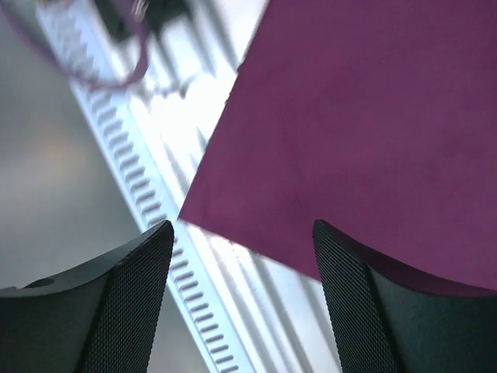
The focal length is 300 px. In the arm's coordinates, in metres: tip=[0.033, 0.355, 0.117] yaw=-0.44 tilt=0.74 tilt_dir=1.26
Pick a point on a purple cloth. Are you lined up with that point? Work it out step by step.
Purple cloth: at (358, 124)
Where the gripper would land if lowered straight down: (258, 193)
Gap right in the picture ≈ 0.077 m
Gap up in the picture ≈ 0.055 m
Picture right, in the arm's axes = (cos(yaw), sin(yaw)) = (cos(-0.44), sin(-0.44)) = (0.905, -0.426)
Picture up, in the arm's axes = (-sin(yaw), cos(yaw)) = (0.426, 0.905)
Move = gap right · picture right + gap up · picture up = 0.077 · (0.905, -0.426) + 0.055 · (0.426, 0.905) = (0.093, 0.017) m
Target = tip + move = (0.033, 0.355) + (0.093, 0.017) = (0.126, 0.372) m
Length of the move = √(0.093² + 0.017²) = 0.095 m
Lined up (within 0.02 m)? 0.095 ≥ 0.02, so no
